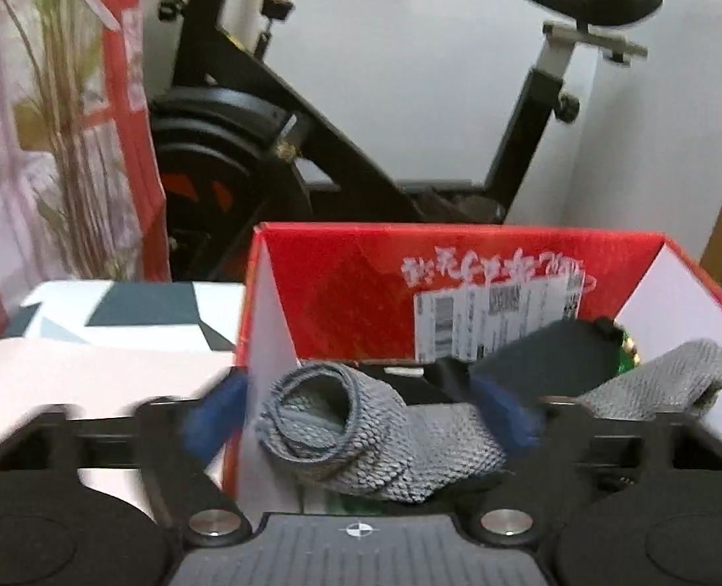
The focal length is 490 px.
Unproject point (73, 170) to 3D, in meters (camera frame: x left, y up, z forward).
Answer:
(0.328, 0.134, 0.481)

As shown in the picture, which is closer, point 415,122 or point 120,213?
point 120,213

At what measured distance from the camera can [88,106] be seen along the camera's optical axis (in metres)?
0.48

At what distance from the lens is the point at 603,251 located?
33.0 cm

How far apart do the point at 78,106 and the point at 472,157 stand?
34.87 inches

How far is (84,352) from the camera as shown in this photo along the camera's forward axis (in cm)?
37.3

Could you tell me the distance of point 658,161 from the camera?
2.607ft

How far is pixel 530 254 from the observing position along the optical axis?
32.5 cm

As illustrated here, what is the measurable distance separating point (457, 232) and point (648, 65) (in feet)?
2.65

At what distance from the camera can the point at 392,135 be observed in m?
1.08

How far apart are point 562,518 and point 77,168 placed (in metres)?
0.59

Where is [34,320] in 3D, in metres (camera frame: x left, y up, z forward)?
(0.310, -0.031, 0.396)

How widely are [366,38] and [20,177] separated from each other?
794mm

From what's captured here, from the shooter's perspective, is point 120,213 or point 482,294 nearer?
point 482,294

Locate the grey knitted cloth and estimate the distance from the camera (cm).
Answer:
(370, 442), 15.6 cm

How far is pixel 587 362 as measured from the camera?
0.31m

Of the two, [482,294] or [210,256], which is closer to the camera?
[482,294]

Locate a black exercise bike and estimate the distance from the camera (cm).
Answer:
[317, 135], 81.5 cm

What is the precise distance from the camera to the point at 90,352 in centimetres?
37.4
